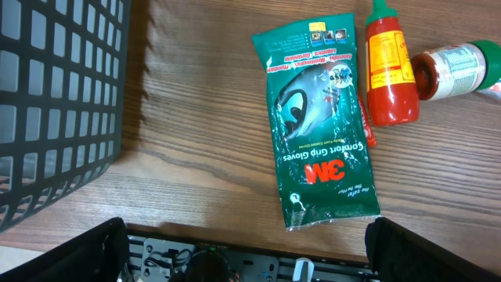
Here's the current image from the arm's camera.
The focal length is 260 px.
Operator: How far in front of the tool tip does the green lid located at 381,12 sit along the gripper's axis, ignoring sideways offset, in centimetres? Reply in plain English.
Robot: Along the gripper's pointing direction, the green lid located at 381,12 lies ahead of the fingertips by 30.5 centimeters.
Operator: distance gripper fingertips→the bottle located at 392,90, in centimetres? Reply in plain English.
Robot: Distance from the fingertips to the bottle located at 392,90: 30.6 centimeters.
Operator: how do i move the hand so it points straight at the green lid located at 381,12, left/right and up/down
In centimetres, please. Reply in plain English.
Robot: The gripper is lined up with the green lid located at 381,12 once it moves 17.3 centimeters to the right and 7.9 centimeters up.
